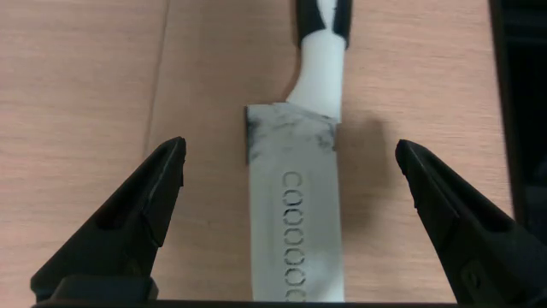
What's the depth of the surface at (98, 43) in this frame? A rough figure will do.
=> 18 cm
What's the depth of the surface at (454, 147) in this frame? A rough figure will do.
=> 17 cm
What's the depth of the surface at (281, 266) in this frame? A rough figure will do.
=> 14 cm
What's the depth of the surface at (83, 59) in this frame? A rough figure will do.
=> 18 cm
